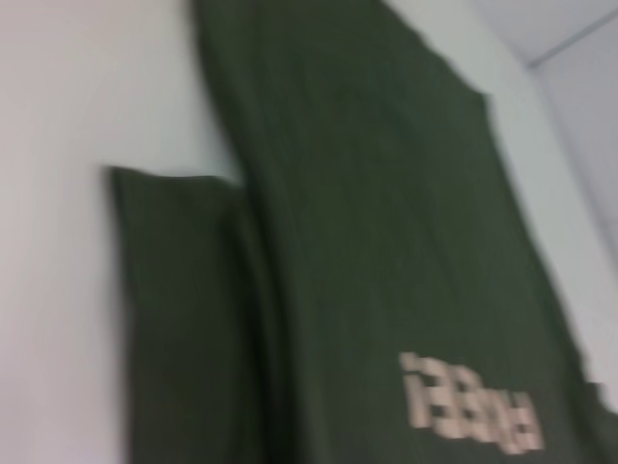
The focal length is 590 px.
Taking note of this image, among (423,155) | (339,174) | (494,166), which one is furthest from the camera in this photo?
(494,166)

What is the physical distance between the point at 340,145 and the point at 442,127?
23.9 cm

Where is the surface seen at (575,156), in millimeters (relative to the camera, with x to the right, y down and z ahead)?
(493, -144, 1073)

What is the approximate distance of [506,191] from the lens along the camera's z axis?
72.0 centimetres

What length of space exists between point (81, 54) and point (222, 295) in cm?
14.2

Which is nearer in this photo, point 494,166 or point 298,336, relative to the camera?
point 298,336

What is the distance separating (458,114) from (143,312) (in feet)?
1.830

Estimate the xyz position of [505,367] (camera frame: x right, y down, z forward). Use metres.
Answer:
(0.171, 0.111, 0.498)

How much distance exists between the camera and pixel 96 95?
29.5 cm

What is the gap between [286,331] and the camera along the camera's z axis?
288 millimetres

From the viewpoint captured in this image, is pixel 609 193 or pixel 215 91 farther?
pixel 609 193

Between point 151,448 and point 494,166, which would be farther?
point 494,166

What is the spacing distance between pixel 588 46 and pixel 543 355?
0.783m

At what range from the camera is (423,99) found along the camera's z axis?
0.650m

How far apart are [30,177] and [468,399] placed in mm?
328

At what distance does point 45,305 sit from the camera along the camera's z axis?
226 mm

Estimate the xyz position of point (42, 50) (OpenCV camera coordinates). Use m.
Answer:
(-0.124, -0.088, 0.283)

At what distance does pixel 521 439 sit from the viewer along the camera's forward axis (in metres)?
0.460

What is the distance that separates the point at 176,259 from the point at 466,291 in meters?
0.310

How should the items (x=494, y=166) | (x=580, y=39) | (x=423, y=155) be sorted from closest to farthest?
(x=423, y=155) → (x=494, y=166) → (x=580, y=39)

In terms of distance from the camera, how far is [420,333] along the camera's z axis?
0.421 m

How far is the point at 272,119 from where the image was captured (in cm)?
40.4

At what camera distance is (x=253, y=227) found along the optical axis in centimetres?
31.5
